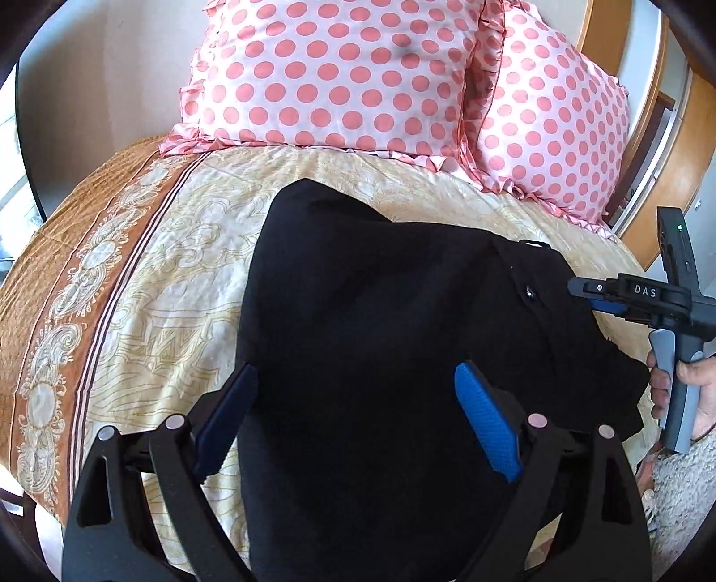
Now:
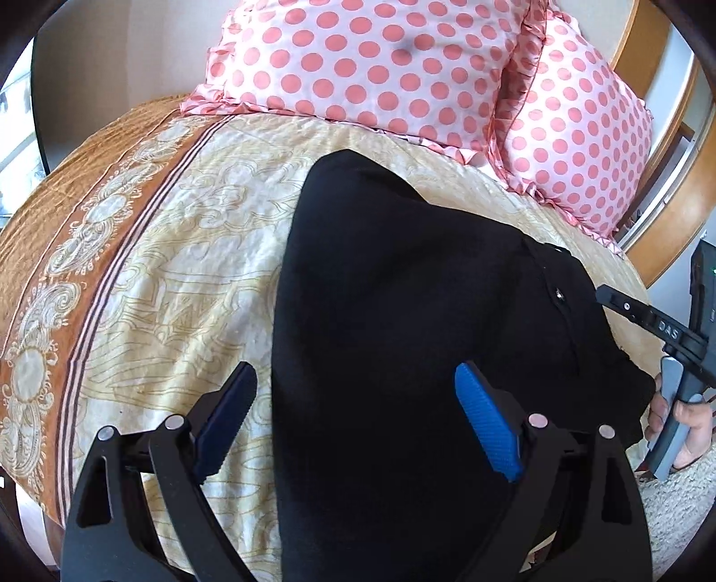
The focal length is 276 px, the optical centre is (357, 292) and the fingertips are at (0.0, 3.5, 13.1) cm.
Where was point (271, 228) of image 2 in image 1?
[241, 262]
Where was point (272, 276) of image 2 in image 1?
[241, 307]
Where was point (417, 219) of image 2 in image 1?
[375, 239]
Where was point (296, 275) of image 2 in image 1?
[256, 305]
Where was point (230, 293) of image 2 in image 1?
[206, 325]
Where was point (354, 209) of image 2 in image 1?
[307, 238]
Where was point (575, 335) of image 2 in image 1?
[551, 331]
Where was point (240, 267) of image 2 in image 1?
[214, 300]
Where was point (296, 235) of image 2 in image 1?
[256, 268]
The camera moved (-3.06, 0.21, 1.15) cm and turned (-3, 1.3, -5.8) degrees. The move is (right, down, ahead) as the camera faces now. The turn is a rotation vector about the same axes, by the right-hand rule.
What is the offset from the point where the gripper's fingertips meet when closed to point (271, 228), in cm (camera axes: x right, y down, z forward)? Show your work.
In image 1: (241, 262)
Lens distortion: too large to triangulate
Depth by eye ≈ 18.2 cm
Right of the camera ≈ -5.9 cm
Down from the camera ≈ -4.4 cm
Offset = (right, down, depth) - fingertips = (-5.9, -4.4, 18.2) - (0.0, 3.5, 13.1) = (-5.9, -7.9, 5.1) cm
Between the fingers? no
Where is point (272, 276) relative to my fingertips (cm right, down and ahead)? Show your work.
In image 1: (241, 307)
Lens distortion: too large to triangulate
Depth by eye ≈ 15.9 cm
Right of the camera = (x - centre x) × depth / focal length = (272 - 357) × 15.9 / 276 = -4.9 cm
Down from the camera = (y - centre y) × depth / focal length = (276 - 292) × 15.9 / 276 = -0.9 cm
Offset = (right, down, depth) - fingertips = (-4.9, -0.9, 15.9) - (0.0, 3.5, 13.1) = (-4.9, -4.4, 2.8) cm
Between the fingers? no
